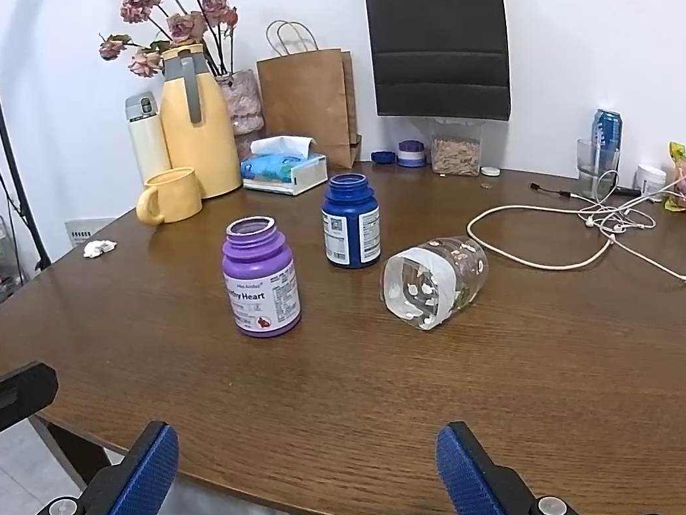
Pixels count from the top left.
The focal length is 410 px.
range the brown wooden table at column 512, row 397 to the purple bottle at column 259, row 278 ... 22.4cm
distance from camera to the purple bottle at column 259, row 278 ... 33.7cm
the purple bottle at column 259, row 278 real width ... 6.3cm
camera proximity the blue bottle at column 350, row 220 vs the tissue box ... The blue bottle
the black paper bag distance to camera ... 56.2cm
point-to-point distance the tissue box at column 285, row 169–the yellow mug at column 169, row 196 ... 20.6cm
